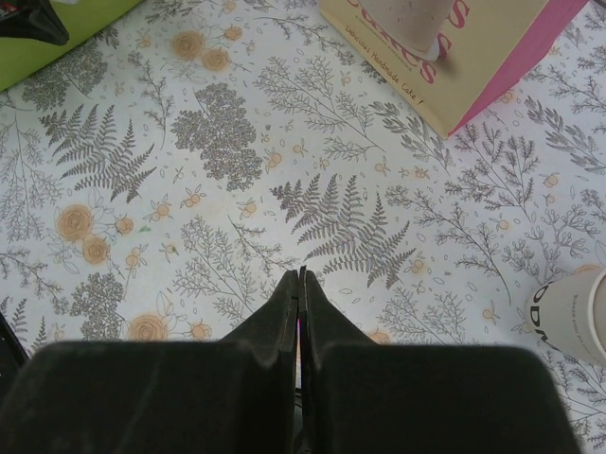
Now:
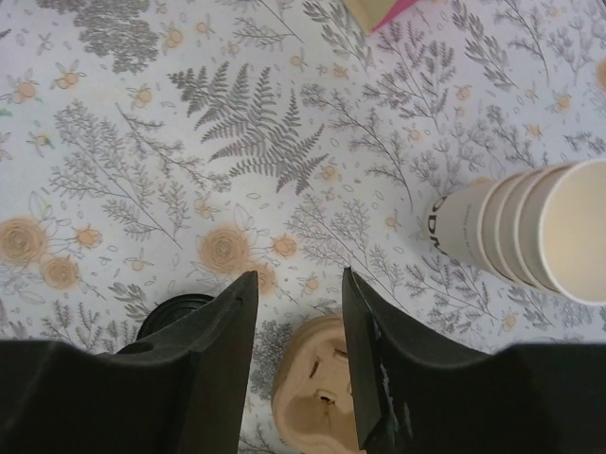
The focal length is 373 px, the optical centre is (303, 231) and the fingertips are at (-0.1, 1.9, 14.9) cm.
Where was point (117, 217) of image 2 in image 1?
[225, 312]
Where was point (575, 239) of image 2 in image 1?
out of view
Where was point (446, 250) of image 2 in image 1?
[556, 345]
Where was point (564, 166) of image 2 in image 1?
out of view
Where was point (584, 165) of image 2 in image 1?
out of view
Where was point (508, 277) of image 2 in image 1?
out of view
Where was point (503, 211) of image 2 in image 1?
out of view
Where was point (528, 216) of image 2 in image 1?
out of view
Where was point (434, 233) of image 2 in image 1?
[539, 325]
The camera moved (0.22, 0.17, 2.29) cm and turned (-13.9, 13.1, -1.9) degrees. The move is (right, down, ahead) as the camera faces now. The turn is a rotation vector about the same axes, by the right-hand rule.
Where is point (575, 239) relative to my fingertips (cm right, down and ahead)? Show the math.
Same point in image 1: out of view, so can't triangulate
Depth by eye: about 24.7 cm
Right of the camera: about 18.3 cm
Down from the camera: about 0.6 cm
From the fingertips = (right, down, depth) - fingertips = (18.3, 0.6, 24.7) - (-0.1, 1.9, 14.9) = (18.4, -1.3, 9.8) cm
Between the fingers? no
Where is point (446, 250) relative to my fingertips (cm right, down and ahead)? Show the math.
Same point in image 1: (556, 345)
Lens distortion: small
Corrected for the turn = (556, 345) rotated by (13.9, -13.1, 1.9) degrees = (437, 250)
Disparity in x = 437 - 446 = -9 px, too small to triangulate
Depth by eye: about 33.2 cm
Right of the camera = (x - centre x) * depth / focal length = (446 - 303) * 33.2 / 373 = 12.7 cm
Down from the camera = (y - centre y) * depth / focal length = (250 - 231) * 33.2 / 373 = 1.7 cm
From the fingertips = (right, down, depth) - fingertips = (12.7, 1.7, 33.2) - (-0.1, 1.9, 14.9) = (12.8, -0.2, 18.3) cm
Between the fingers? no
